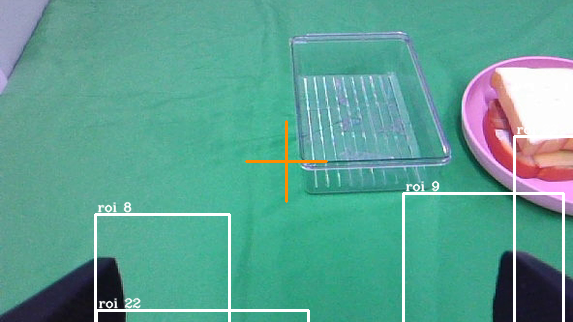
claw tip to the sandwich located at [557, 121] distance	0.403 m
